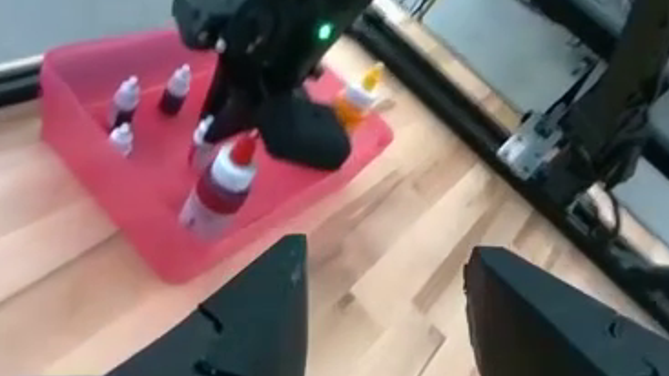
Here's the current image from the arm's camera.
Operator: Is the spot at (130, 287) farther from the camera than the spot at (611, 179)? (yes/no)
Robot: No
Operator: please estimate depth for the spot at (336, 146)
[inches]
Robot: Approximately 14.9 inches
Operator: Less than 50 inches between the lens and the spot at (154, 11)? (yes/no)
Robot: No
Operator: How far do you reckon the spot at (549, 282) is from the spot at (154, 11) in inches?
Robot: Approximately 84.5 inches
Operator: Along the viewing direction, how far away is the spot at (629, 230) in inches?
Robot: Approximately 31.5 inches
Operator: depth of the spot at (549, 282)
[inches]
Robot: Approximately 3.4 inches
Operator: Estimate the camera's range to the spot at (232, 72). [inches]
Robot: Approximately 15.8 inches
